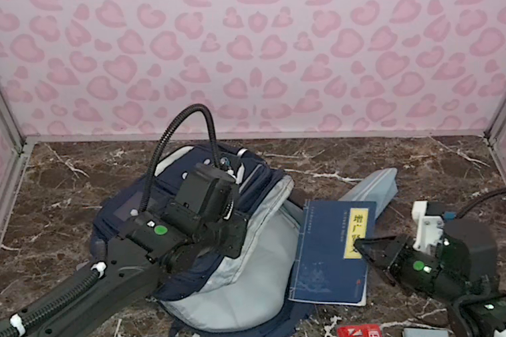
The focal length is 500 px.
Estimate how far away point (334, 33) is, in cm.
106.0
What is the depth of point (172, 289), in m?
0.909
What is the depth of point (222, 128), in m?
1.256
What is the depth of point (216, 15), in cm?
102.4
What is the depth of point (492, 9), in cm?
102.0
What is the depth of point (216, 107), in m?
1.204
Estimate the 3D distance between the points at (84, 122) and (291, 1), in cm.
57.6
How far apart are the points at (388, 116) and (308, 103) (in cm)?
20.4
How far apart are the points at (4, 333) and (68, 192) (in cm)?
70.9
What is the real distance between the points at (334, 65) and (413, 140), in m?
0.294
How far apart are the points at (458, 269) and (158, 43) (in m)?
0.734
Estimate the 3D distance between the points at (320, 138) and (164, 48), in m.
0.434
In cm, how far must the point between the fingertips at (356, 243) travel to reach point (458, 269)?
19.8
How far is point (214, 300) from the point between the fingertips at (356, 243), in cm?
28.4
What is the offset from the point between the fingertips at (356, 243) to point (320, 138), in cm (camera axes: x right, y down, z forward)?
1.1, -20.9, 39.5
